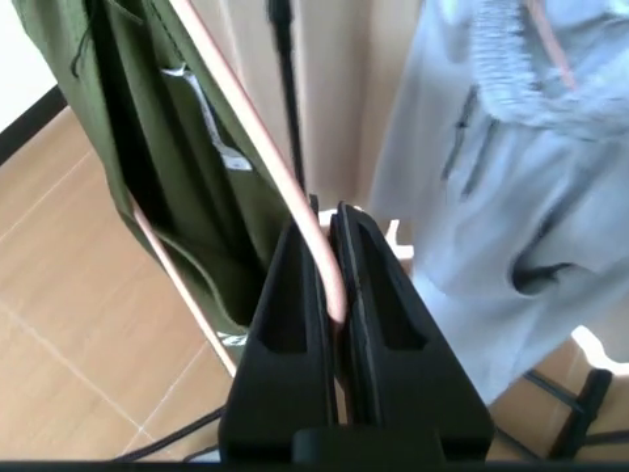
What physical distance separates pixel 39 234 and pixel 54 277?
0.566 ft

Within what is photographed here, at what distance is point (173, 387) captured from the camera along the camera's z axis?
1.102m

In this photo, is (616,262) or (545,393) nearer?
(616,262)

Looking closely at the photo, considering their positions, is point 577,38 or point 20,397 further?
point 20,397

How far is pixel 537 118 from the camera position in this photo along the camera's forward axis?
0.288 metres

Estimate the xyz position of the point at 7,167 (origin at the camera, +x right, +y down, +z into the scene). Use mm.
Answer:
(-1080, -242, 1448)

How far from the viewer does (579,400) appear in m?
1.012

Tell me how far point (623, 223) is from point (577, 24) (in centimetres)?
17.0

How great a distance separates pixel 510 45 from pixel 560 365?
3.140 feet

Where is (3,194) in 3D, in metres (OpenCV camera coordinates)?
(-1.061, -0.141, 1.403)

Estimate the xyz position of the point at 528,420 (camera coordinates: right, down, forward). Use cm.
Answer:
(50.0, 43.1, 100.9)

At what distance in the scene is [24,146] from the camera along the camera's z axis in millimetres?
1479

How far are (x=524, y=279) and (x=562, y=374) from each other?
2.869ft

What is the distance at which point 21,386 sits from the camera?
1138 mm

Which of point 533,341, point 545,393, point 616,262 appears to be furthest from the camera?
point 545,393

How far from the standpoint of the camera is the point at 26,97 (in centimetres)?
151.3

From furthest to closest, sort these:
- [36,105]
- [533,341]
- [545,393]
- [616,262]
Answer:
[36,105]
[545,393]
[533,341]
[616,262]

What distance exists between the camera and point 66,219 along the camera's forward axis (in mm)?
1338

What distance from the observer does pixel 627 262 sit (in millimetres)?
257

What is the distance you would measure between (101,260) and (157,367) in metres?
0.387

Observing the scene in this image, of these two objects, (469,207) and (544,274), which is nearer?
(544,274)

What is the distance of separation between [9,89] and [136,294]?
92.5cm

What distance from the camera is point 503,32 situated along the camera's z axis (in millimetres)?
344
